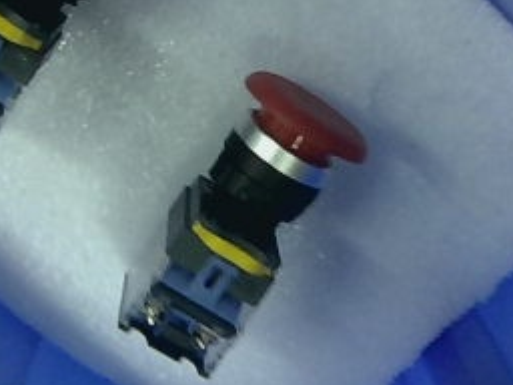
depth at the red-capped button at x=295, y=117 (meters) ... 0.25
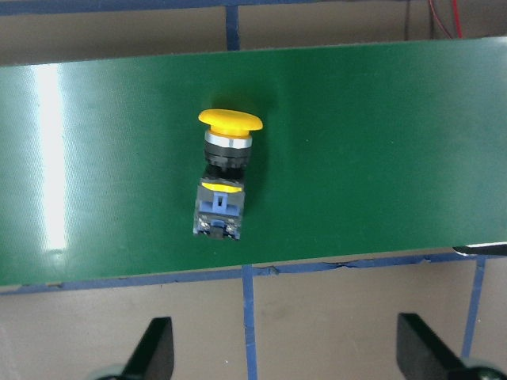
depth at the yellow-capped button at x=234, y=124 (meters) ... 0.22
